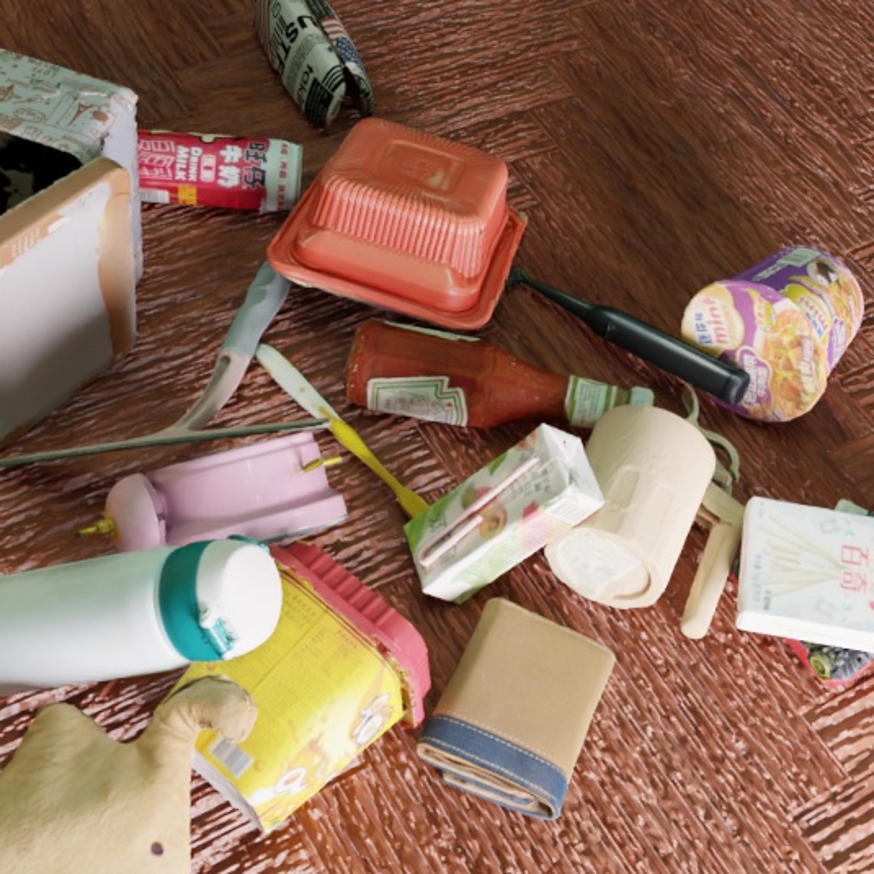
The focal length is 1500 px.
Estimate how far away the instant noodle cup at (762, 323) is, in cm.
106.8
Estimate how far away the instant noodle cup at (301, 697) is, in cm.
83.0
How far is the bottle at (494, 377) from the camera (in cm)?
101.2
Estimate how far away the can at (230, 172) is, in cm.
111.4
